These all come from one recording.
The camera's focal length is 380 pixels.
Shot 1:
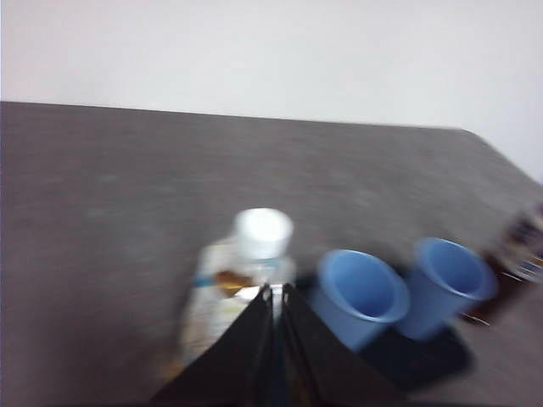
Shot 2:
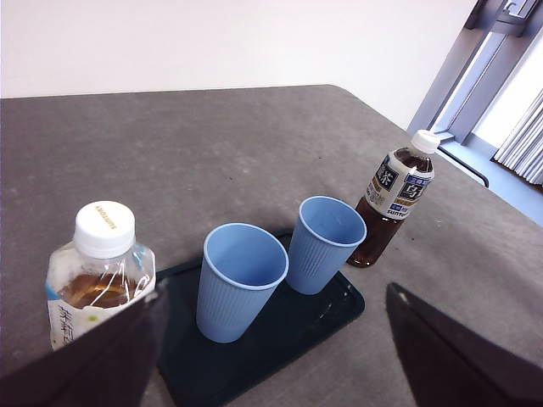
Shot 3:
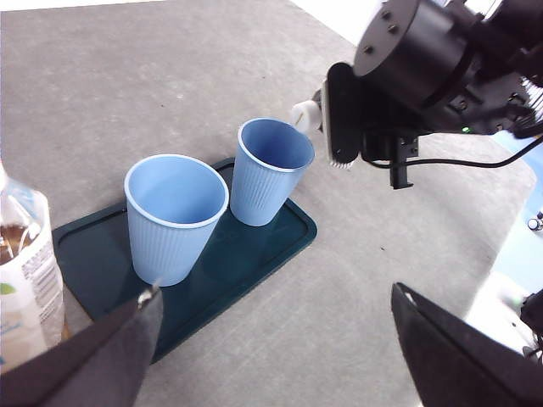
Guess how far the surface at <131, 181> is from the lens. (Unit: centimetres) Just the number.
31.2
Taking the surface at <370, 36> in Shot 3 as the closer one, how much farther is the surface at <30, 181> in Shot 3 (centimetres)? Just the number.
14.4
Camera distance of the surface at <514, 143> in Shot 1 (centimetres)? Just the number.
122.8
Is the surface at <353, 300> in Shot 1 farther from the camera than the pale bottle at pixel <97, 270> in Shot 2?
Yes
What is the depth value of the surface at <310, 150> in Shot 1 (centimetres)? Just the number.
77.0
